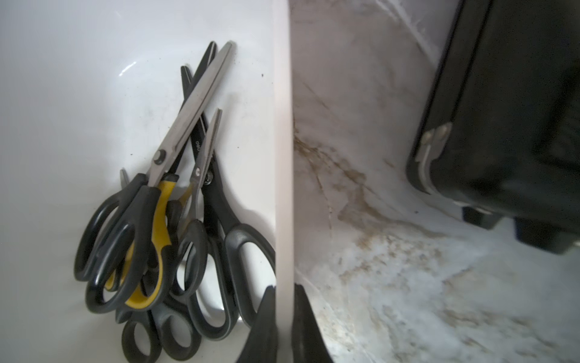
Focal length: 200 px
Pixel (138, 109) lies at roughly 14.5 cm from the camera.
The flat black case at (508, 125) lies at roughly 6.1 cm from the camera.
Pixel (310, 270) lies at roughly 13.5 cm from the camera.
